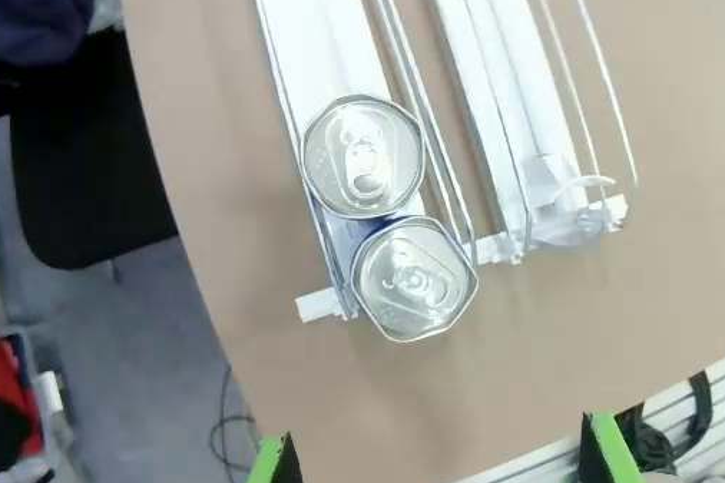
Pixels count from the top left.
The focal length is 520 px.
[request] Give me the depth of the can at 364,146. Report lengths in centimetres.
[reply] About 20.1 cm.
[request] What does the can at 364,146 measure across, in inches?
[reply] It's about 1.9 in across.
